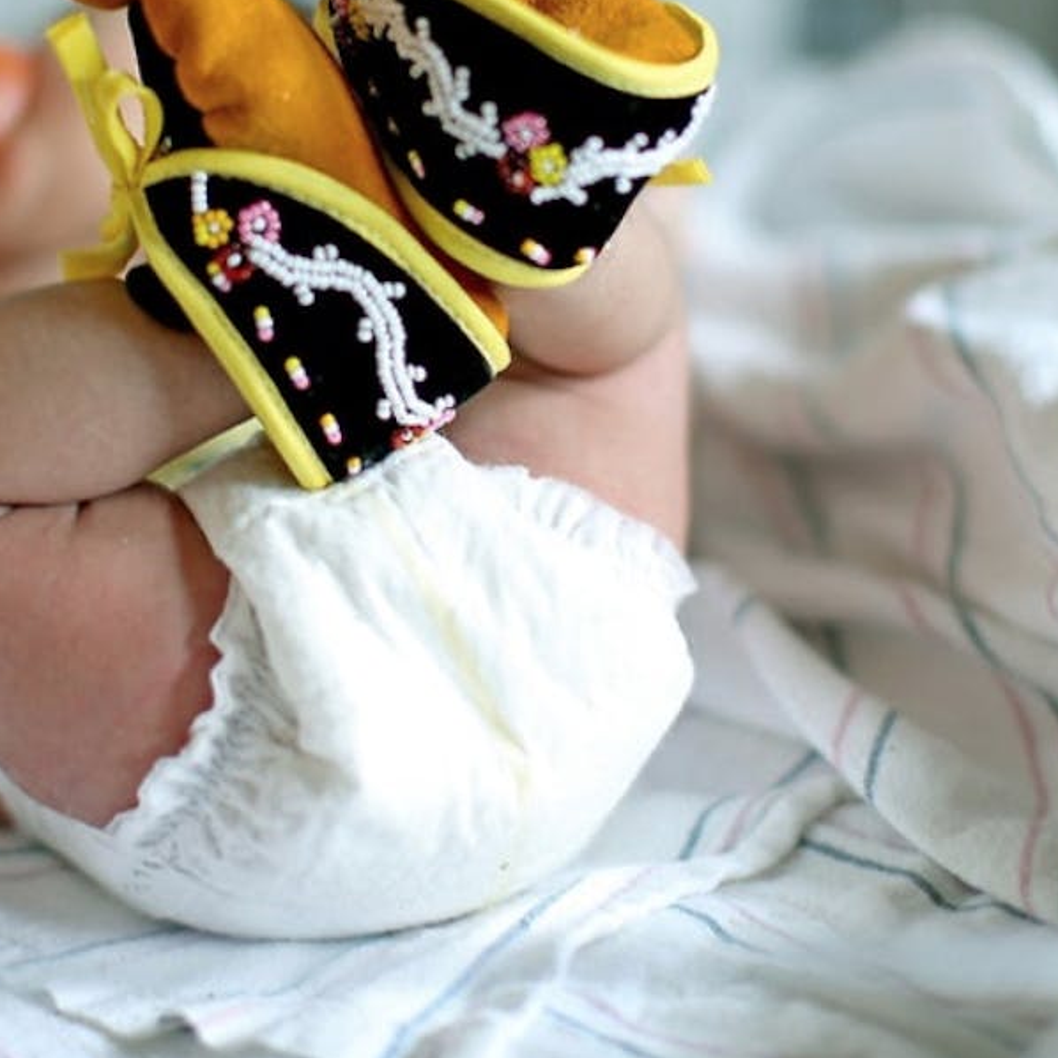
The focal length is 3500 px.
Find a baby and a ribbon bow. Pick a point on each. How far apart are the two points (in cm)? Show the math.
Baby: at (278, 404), depth: about 54.2 cm
Ribbon bow: at (108, 144), depth: about 55.5 cm
Difference in the image plane: about 4.9 cm
Depth difference = 55.5 - 54.2 = 1.3 cm
Distance = sqrt(difference in the image plane^2 + depth difference^2) = sqrt(4.9^2 + 1.3^2) = 5.1 cm
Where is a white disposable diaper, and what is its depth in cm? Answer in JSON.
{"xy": [393, 697], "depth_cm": 54.1}
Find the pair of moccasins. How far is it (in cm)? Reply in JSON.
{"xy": [370, 137], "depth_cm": 54.0}
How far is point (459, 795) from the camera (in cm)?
54.4
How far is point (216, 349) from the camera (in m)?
0.539
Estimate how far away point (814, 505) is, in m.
0.698
